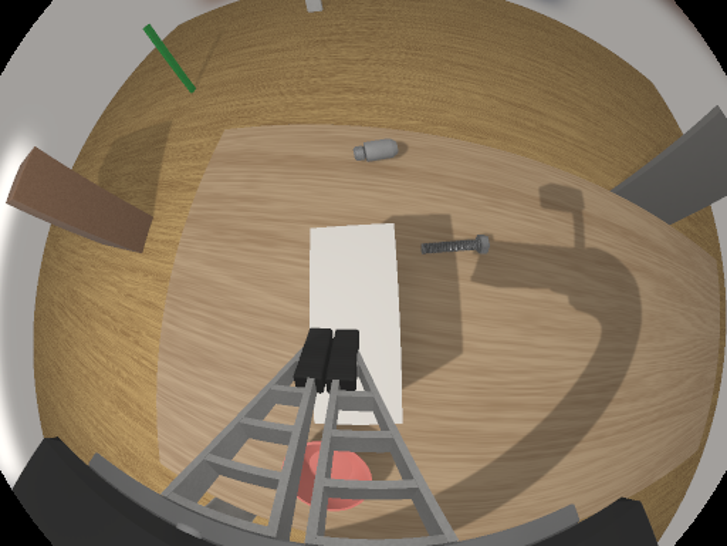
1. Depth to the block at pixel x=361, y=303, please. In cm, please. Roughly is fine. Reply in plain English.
The photo places the block at pixel x=361, y=303 at a depth of 18 cm.
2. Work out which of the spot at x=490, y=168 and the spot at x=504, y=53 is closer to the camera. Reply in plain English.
Out of the spot at x=490, y=168 and the spot at x=504, y=53, closest to the camera is the spot at x=490, y=168.
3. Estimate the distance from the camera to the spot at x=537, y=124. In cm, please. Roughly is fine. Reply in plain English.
From the look of it, the spot at x=537, y=124 is 123 cm from the camera.
